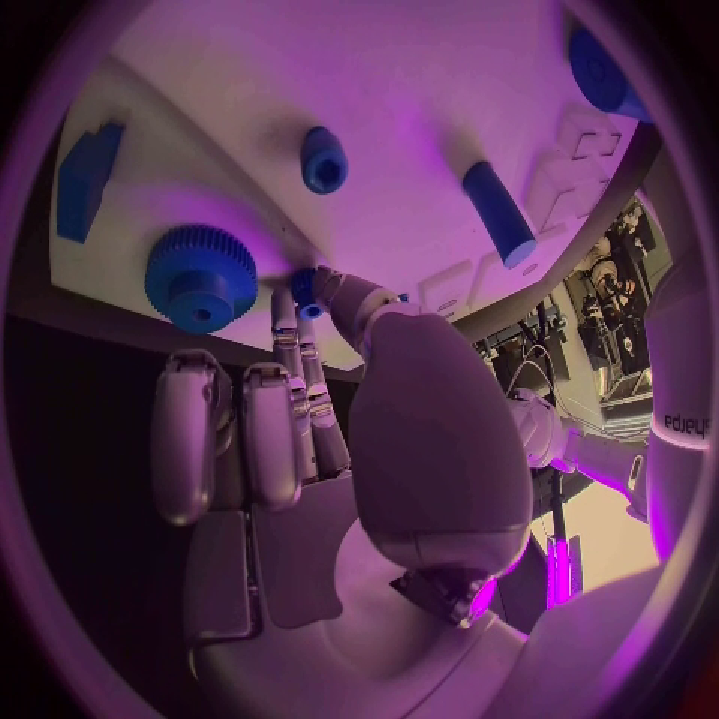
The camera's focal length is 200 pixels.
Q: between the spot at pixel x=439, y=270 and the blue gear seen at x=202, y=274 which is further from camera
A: spot at pixel x=439, y=270
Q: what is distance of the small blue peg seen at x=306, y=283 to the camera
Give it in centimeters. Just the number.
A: 12.1
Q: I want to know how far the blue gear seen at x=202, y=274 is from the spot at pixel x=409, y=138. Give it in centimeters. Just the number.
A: 10.2
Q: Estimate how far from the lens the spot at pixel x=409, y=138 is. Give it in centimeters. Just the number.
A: 6.0
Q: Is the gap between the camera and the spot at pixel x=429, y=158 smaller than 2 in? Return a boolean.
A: false
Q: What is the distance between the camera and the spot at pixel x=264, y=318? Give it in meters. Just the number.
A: 0.155
